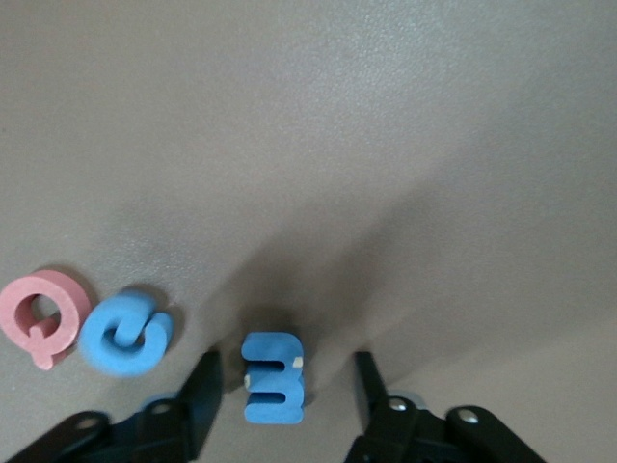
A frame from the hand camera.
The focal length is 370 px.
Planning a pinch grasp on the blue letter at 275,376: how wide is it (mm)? 24 millimetres
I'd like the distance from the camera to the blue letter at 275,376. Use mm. 148 millimetres
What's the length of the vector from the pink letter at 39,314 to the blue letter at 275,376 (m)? 0.100 metres
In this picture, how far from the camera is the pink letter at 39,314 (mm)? 151 millimetres
